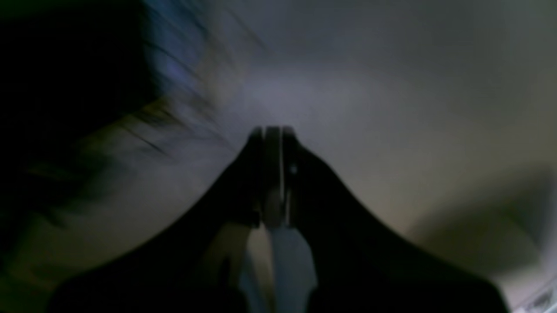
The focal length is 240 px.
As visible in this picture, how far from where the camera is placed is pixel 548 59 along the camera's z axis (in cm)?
20.3

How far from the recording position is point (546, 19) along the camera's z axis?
188 millimetres

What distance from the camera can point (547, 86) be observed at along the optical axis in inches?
8.41
